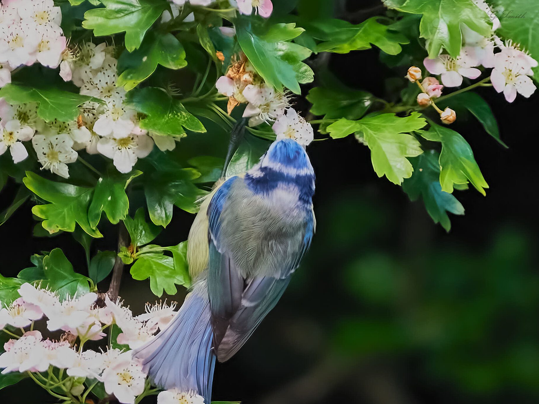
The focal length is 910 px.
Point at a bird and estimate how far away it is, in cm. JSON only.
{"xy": [236, 266], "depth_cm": 35.3}
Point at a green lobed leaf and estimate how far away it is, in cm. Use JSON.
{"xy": [355, 36], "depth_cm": 36.5}
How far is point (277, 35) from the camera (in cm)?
34.2
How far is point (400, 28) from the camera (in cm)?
37.3
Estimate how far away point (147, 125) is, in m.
0.335
